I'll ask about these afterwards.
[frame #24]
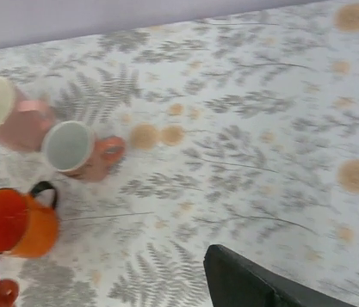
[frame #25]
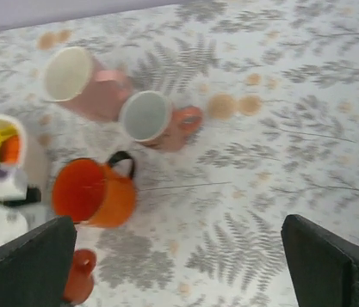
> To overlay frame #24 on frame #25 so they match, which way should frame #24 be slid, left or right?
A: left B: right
B
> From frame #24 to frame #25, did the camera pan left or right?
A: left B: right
A
